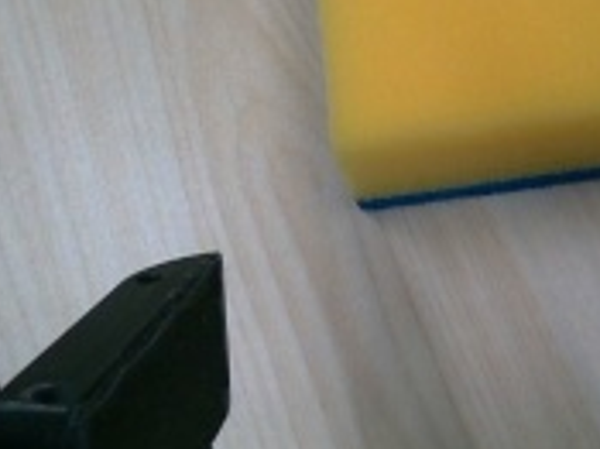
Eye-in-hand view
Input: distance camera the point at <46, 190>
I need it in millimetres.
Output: I'd say 174 millimetres.
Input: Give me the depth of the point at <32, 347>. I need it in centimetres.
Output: Its depth is about 16.4 centimetres.
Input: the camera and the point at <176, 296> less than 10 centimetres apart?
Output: yep
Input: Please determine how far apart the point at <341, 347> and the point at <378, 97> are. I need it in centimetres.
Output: It comes to 5.2 centimetres.
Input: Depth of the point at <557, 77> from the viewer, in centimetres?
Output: Estimated at 12.2 centimetres.
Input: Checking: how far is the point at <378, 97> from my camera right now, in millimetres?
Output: Roughly 127 millimetres from the viewpoint.
